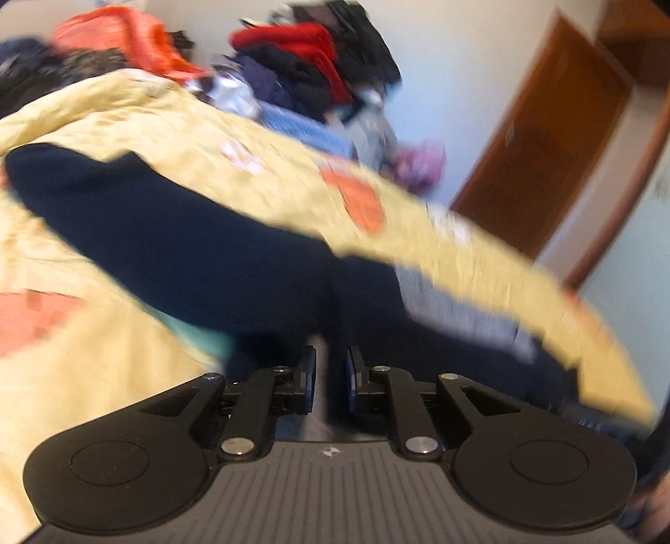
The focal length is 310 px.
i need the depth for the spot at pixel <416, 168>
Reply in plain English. I'd say 1.732 m.
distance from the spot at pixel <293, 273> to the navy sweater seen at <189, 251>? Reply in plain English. Somewhere around 0.067 m.
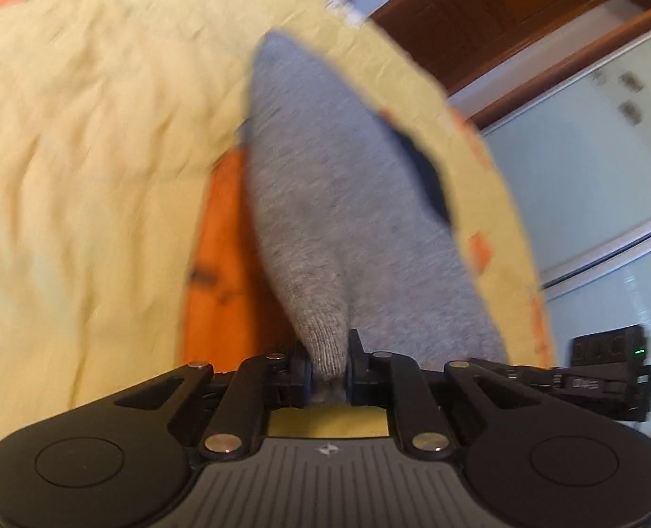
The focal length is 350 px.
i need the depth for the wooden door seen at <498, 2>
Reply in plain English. I'd say 1.659 m.
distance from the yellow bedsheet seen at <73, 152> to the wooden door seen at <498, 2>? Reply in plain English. Somewhere around 2.616 m.
